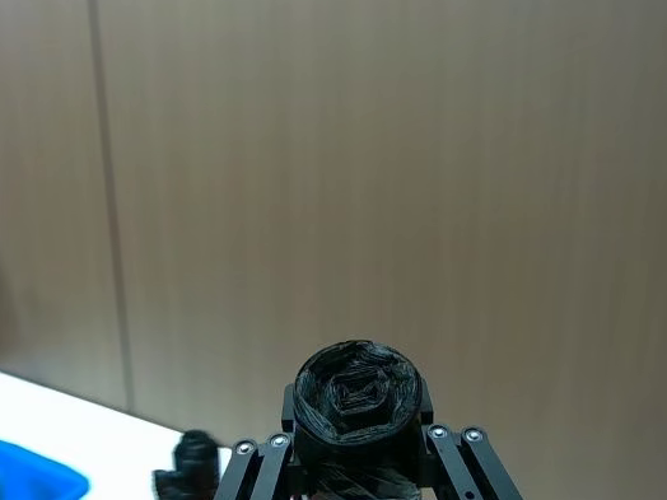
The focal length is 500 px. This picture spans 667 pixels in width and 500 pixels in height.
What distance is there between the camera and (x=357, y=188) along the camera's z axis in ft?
1.66

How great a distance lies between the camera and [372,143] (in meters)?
0.49

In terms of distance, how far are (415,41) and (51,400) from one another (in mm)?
731

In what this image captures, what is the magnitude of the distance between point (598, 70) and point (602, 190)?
0.10 metres

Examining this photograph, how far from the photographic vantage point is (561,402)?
452 millimetres

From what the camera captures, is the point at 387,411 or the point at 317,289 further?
the point at 317,289

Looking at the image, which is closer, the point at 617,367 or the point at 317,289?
the point at 617,367

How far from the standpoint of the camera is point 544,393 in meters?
0.46

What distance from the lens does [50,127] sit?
2.249 ft

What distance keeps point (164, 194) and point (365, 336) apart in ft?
1.00

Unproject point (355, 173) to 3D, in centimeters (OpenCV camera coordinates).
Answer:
(2.2, -7.7, 50.1)

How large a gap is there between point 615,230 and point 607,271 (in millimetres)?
35

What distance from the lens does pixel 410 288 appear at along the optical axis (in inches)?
19.58

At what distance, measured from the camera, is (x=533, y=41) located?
40.2 cm

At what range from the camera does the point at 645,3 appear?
1.187 feet

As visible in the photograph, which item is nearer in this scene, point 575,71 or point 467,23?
point 575,71

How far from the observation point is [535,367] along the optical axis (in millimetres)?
456

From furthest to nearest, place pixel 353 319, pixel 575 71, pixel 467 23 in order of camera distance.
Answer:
pixel 353 319, pixel 467 23, pixel 575 71

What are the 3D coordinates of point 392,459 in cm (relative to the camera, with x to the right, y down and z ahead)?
(1.6, 5.6, 13.5)

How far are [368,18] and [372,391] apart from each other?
0.41 metres

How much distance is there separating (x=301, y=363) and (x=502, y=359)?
0.739 feet

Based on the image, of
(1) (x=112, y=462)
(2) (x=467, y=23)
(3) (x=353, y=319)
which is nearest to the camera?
(2) (x=467, y=23)

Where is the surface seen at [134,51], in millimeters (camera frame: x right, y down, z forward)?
(-237, -237, 595)
